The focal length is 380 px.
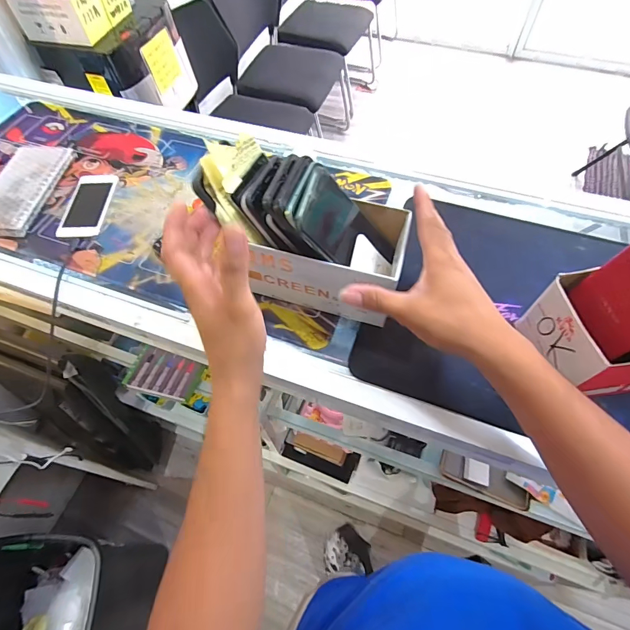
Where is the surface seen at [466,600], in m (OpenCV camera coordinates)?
(0.112, 0.211, 0.281)

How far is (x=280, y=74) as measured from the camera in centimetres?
208.0

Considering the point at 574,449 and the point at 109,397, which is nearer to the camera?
the point at 574,449

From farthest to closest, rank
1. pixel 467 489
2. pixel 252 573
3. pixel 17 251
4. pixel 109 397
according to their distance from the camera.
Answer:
pixel 109 397, pixel 467 489, pixel 17 251, pixel 252 573

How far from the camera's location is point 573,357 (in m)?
0.347

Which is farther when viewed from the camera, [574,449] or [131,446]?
[131,446]

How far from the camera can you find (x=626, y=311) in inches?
12.45

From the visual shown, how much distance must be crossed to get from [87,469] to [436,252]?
1102mm

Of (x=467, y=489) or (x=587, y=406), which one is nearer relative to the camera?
(x=587, y=406)

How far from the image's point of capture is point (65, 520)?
4.152 feet

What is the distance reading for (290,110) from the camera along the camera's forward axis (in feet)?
5.958

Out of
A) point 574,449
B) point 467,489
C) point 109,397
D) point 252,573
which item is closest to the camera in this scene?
point 574,449

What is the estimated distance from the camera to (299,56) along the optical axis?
6.738 feet

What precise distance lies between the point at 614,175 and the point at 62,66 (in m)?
2.469

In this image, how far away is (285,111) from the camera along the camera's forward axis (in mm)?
1827

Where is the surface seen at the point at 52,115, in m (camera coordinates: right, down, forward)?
(-0.472, -0.358, 0.681)

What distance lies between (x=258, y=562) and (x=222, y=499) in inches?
2.92

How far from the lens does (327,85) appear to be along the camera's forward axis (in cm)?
209.9

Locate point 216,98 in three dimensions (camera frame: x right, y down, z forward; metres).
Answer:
(-0.476, -1.045, 1.824)

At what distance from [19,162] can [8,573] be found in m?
1.025

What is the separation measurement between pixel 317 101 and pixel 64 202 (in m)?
1.931

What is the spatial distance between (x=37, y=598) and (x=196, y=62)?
204.7cm

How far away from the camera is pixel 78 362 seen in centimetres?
87.4
